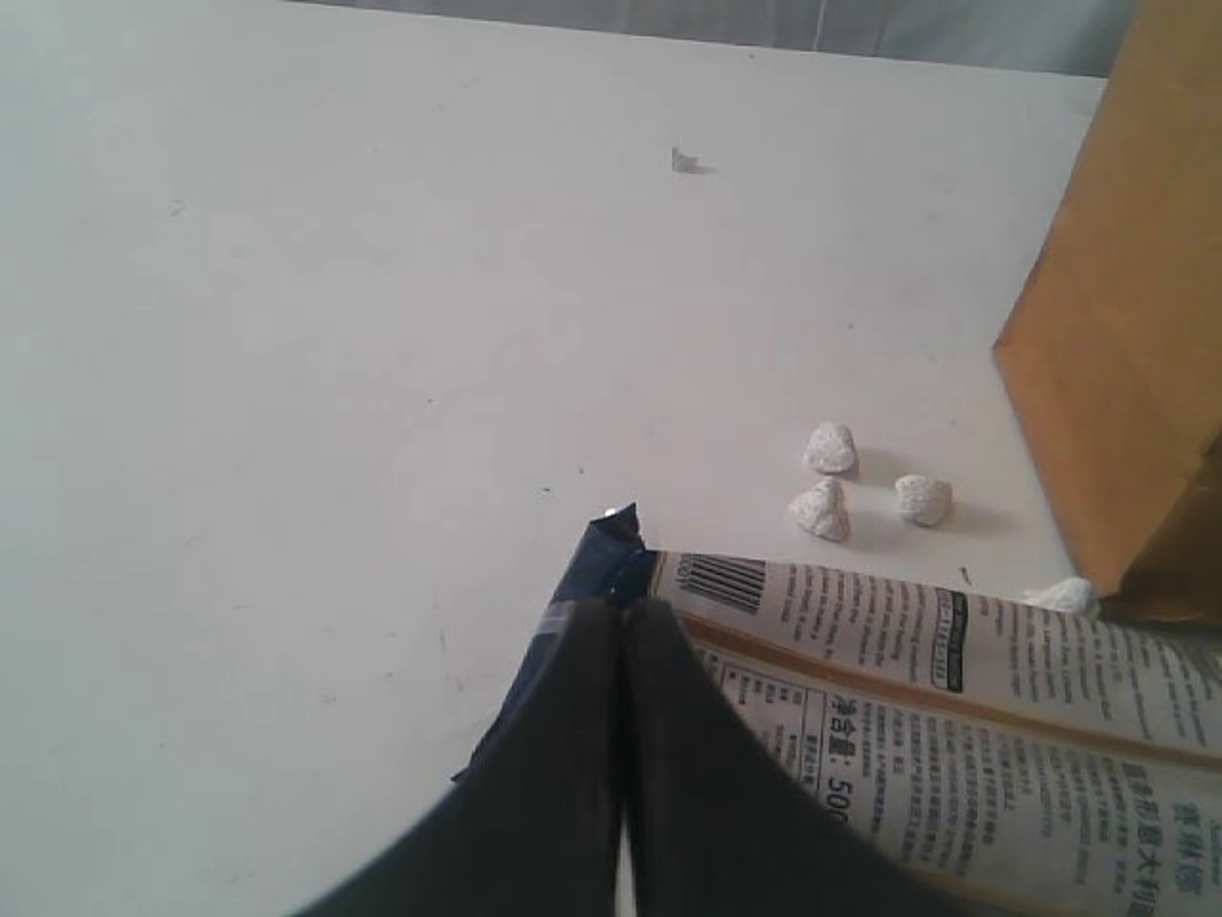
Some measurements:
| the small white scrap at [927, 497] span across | 0.6 inches |
